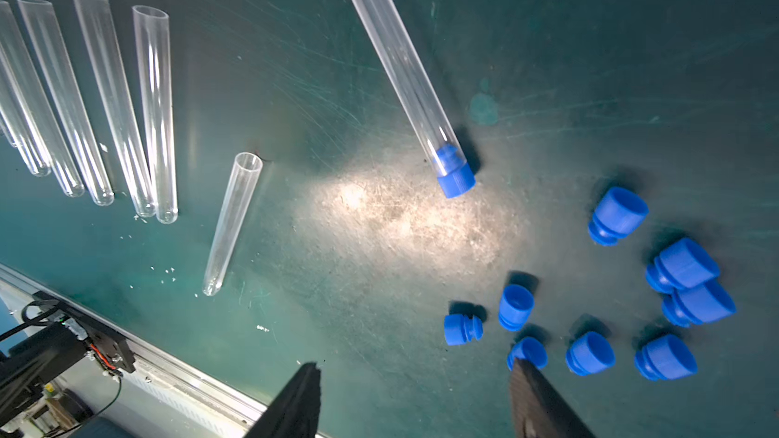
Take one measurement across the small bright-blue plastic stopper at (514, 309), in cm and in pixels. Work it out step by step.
Physical size ~ 2.6 cm
Edge pixels: (508, 331), (522, 286)
Apparent size = sqrt((522 - 508)**2 + (331 - 286)**2) = 47 px
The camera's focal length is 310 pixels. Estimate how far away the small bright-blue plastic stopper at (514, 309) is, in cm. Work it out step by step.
Depth = focal length * physical size / apparent size = 310 * 2.6 / 47 = 17.1 cm
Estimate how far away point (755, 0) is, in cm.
9.5
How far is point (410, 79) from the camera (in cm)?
14.1
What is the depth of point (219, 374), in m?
0.356
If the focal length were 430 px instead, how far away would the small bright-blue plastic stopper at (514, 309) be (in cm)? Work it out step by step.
Depth = focal length * physical size / apparent size = 430 * 2.6 / 47 = 23.8 cm
